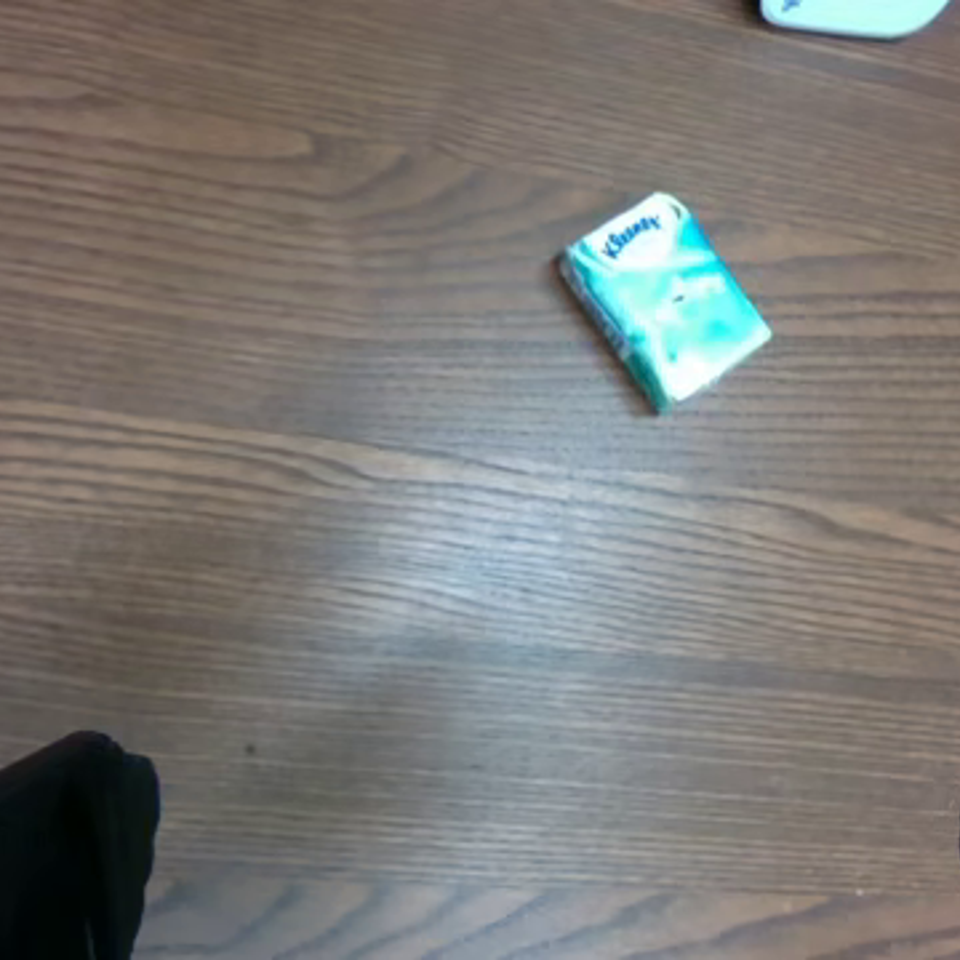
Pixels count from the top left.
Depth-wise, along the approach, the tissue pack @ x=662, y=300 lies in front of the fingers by 26.3 cm.
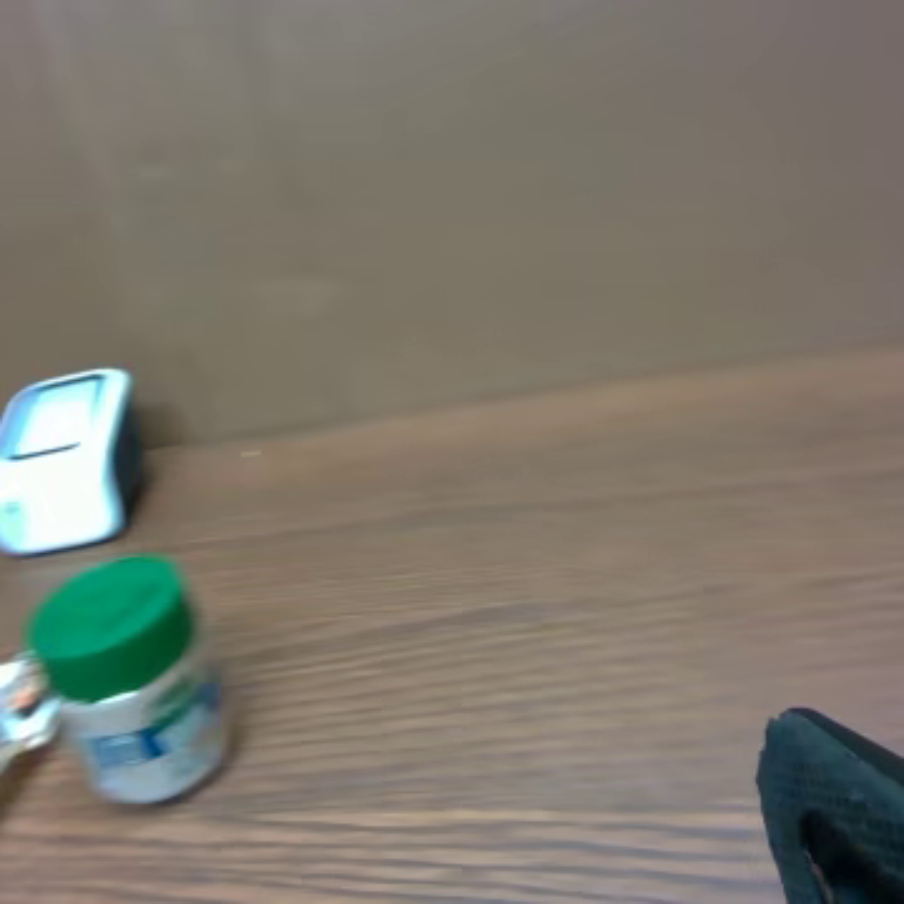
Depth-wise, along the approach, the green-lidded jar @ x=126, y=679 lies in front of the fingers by 17.2 cm.
